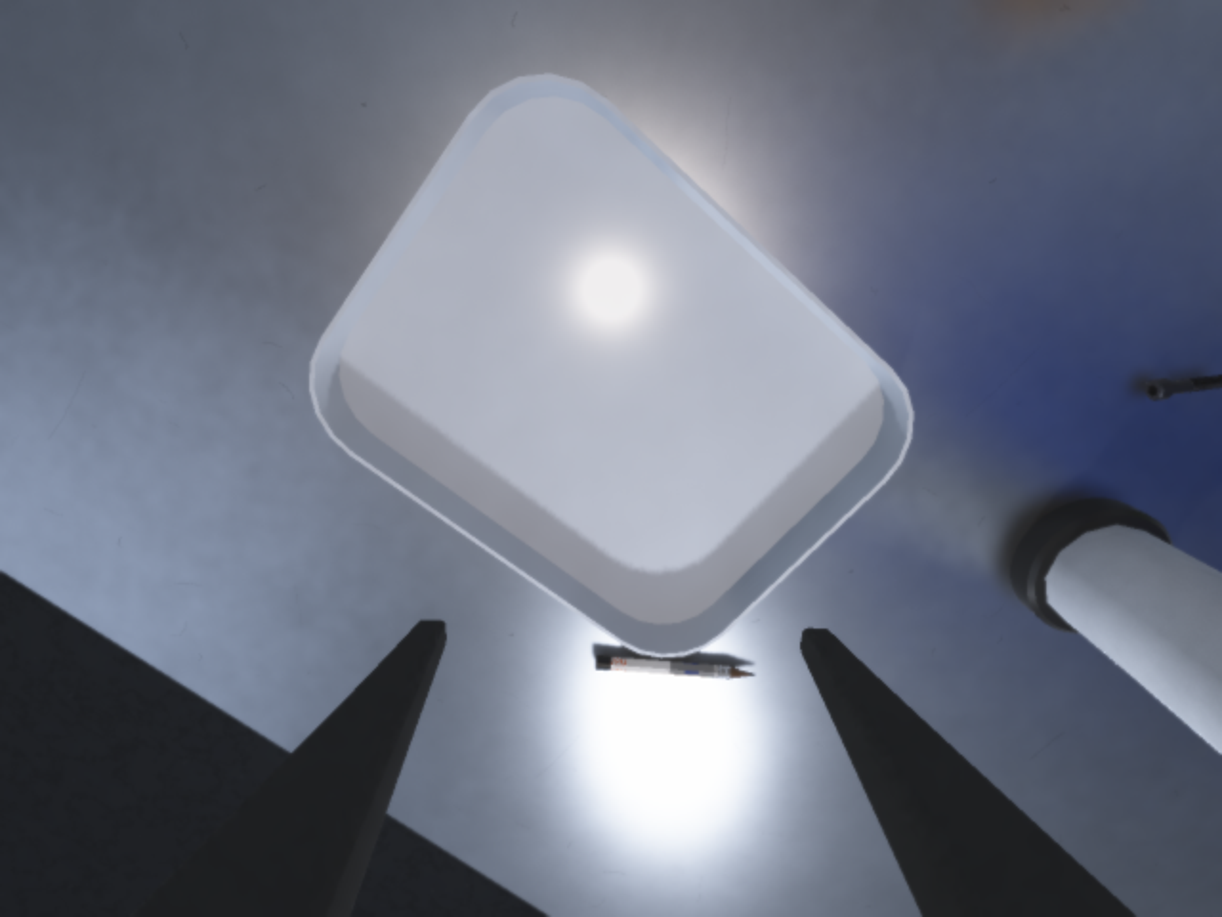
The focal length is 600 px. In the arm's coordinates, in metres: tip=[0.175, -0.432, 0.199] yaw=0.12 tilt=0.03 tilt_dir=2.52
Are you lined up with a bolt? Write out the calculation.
Bolt: at (1180, 386)
Where the gripper would land: (616, 408)
Error right in the picture ≈ 0.325 m
Error up in the picture ≈ 0.028 m
Picture right, in the arm's axes = (cos(yaw), sin(yaw)) = (cos(0.12), sin(0.12)) = (0.993, 0.120)
Picture up, in the arm's axes = (-sin(yaw), cos(yaw)) = (-0.120, 0.993)
Move = error right × picture right + error up × picture up = 0.325 × (0.993, 0.120) + 0.028 × (-0.120, 0.993) = (0.319, 0.067) m
Target = tip + move = (0.175, -0.432) + (0.319, 0.067) = (0.494, -0.365) m
Distance to move = √(0.319² + 0.067²) = 0.326 m
Lined up (within 0.02 m)? 0.326 ≥ 0.02, so no
